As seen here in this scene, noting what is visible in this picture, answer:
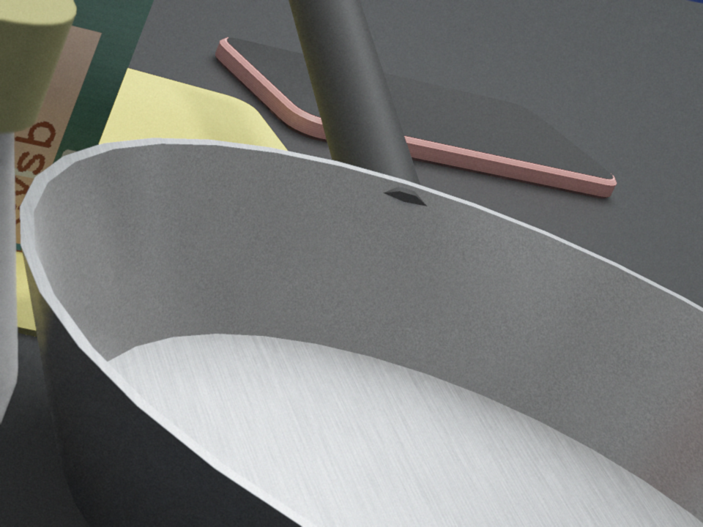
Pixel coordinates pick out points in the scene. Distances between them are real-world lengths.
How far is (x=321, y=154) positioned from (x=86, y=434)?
0.336 metres

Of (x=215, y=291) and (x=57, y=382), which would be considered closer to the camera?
(x=57, y=382)

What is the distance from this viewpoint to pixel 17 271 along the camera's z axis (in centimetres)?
54.6

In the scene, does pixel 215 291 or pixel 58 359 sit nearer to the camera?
pixel 58 359

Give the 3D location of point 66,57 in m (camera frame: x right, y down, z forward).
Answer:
(-0.070, -0.051, 0.537)

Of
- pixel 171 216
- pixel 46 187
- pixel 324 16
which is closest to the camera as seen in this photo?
pixel 46 187

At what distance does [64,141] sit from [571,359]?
0.147m

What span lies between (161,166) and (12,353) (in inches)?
11.21

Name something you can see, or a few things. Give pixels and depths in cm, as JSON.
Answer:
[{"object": "phone", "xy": [430, 123], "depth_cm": 80.8}]

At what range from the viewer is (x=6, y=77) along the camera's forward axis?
0.756 feet

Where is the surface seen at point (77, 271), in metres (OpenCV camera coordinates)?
(-0.062, 0.002, 0.492)

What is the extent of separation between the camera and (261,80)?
0.775 m

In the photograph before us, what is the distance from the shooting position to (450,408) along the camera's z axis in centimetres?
56.5

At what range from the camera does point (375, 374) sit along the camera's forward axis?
22.29 inches

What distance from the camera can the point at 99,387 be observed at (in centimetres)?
40.4

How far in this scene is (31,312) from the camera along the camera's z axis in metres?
0.527

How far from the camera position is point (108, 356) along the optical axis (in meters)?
0.508

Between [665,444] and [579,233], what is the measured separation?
0.711ft
